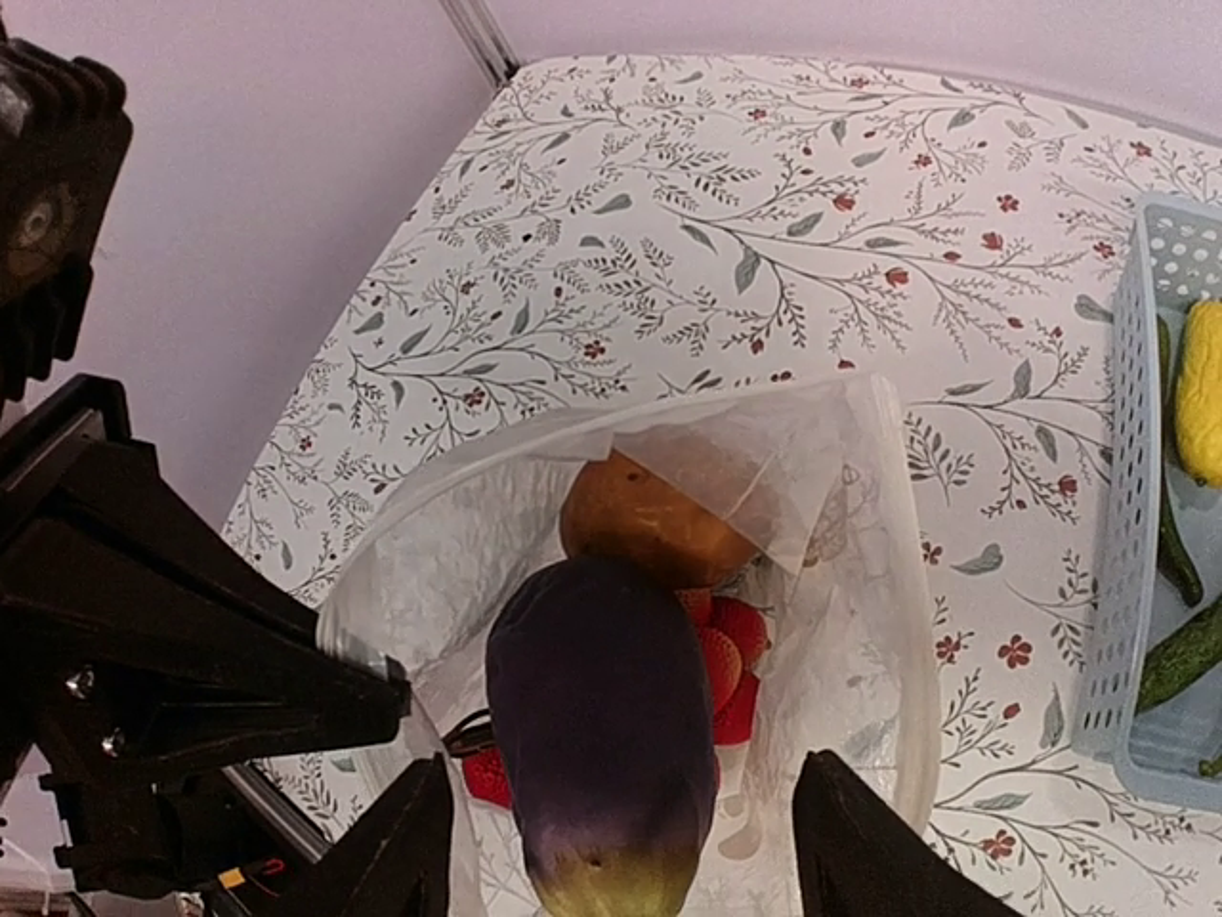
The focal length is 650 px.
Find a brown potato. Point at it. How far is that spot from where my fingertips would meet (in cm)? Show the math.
Where the fingertips would meet: pixel (622, 788), depth: about 9.3 cm
Brown potato: pixel (621, 511), depth: about 23.3 cm
Ahead = object depth - fingertip depth = 23.3 - 9.3 = 14.0 cm
Right of the fingertips: about 0.1 cm
Down from the fingertips: about -3.2 cm
Distance = sqrt(ahead^2 + right^2 + down^2) = sqrt(14.0^2 + 0.1^2 + (-3.2)^2) = 14.4 cm
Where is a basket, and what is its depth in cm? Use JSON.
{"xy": [1159, 268], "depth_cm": 27.3}
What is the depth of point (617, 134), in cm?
51.5
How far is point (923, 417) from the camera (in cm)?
33.3
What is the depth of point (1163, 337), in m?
0.27
